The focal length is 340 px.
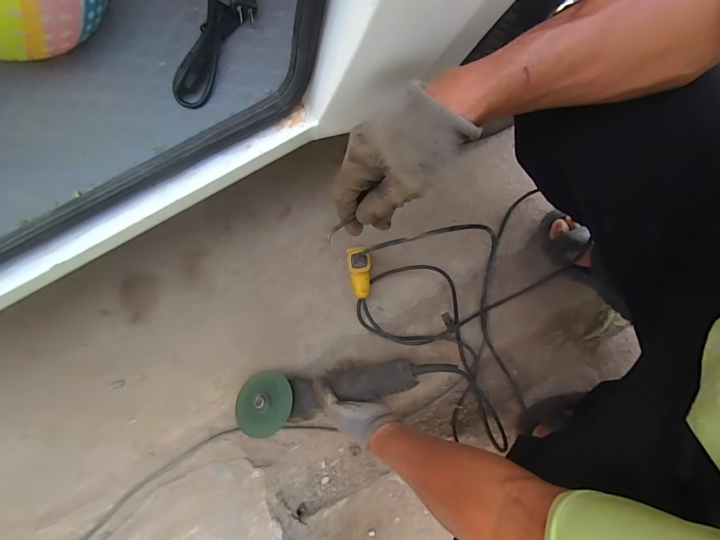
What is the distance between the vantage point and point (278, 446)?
624 mm

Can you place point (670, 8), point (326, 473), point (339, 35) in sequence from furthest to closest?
point (326, 473)
point (339, 35)
point (670, 8)

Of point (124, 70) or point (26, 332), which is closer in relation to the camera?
point (124, 70)

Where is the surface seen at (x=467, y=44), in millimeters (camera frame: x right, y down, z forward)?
(102, -213, 320)

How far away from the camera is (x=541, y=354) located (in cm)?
65.6

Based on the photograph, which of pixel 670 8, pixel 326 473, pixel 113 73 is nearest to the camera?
pixel 670 8

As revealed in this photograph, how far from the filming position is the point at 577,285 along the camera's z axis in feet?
2.21

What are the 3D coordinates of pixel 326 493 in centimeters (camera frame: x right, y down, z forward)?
(-6.0, 40.3, 61.1)

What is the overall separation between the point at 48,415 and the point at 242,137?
0.65m

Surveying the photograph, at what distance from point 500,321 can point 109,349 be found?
0.75 metres

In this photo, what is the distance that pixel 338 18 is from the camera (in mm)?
309

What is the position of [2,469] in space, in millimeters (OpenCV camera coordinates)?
(-646, 361, 614)

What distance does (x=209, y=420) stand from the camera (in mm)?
616

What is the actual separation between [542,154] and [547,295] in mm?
342

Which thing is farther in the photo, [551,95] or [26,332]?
[26,332]

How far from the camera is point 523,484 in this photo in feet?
1.00

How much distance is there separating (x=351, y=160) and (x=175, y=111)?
25.9 centimetres

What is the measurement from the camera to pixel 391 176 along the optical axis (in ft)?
0.92

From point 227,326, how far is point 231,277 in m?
0.10

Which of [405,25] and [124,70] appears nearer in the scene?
[405,25]

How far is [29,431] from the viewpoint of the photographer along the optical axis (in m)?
0.62

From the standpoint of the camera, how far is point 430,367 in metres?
0.55

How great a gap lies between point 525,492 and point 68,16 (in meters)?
0.62
